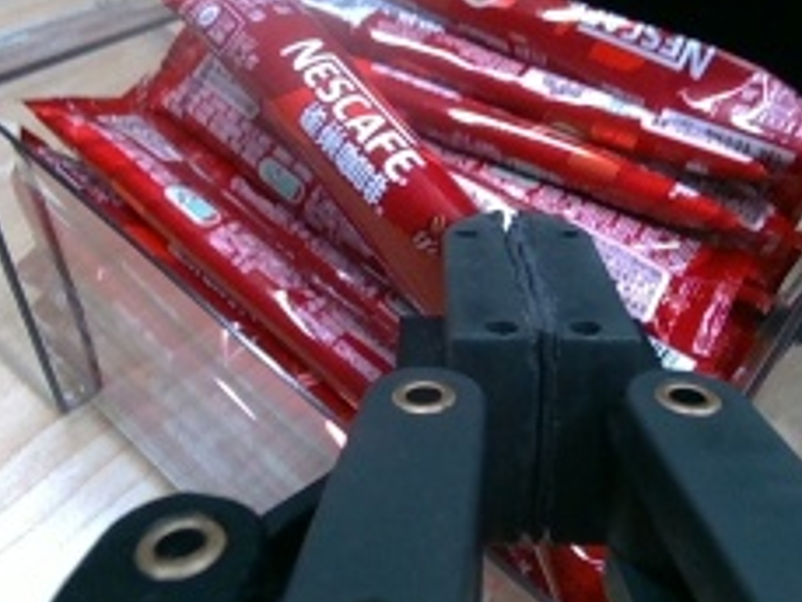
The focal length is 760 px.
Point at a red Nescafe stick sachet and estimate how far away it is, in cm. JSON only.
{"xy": [401, 197], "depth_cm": 12.2}
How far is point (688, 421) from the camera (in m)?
0.07
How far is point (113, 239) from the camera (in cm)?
15.2
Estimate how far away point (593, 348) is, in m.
0.08
